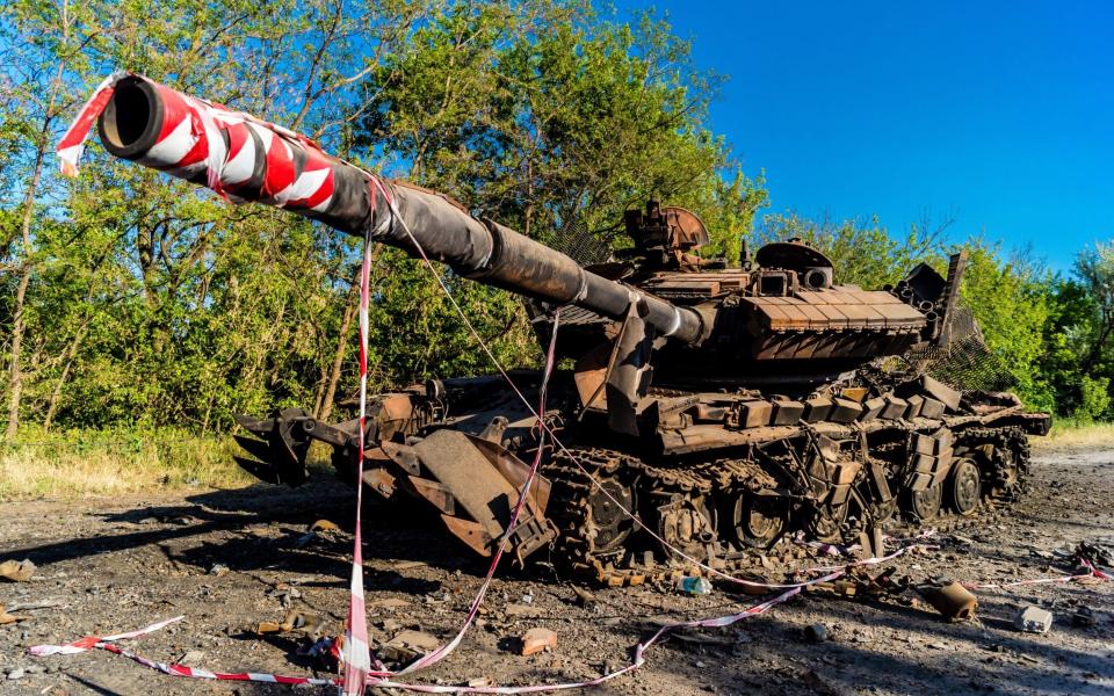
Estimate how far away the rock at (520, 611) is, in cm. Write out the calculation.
Endpoints: (505, 608), (539, 612)
Actual size ≈ 25.3 cm
Size in pixels = √((539 - 505)² + (612 - 608)²) = 34 px
Focal length ≈ 800 px
Distance = focal length · actual size / size in pixels = 800 · 25.3 / 34 = 595.3 cm
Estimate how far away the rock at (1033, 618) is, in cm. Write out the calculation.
Endpoints: (1014, 619), (1053, 619)
Actual size ≈ 27.4 cm
Size in pixels = 1053 - 1014 = 39 px
Distance = focal length · actual size / size in pixels = 800 · 27.4 / 39 = 562.1 cm
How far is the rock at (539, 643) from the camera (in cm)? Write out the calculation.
Endpoints: (521, 644), (557, 635)
Actual size ≈ 22.7 cm
Size in pixels = √((557 - 521)² + (644 - 635)²) = 37 px
Distance = focal length · actual size / size in pixels = 800 · 22.7 / 37 = 490.8 cm
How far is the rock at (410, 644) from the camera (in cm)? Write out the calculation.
Endpoints: (381, 658), (432, 634)
Actual size ≈ 34.3 cm
Size in pixels = √((432 - 381)² + (658 - 634)²) = 56 px
Distance = focal length · actual size / size in pixels = 800 · 34.3 / 56 = 490.0 cm
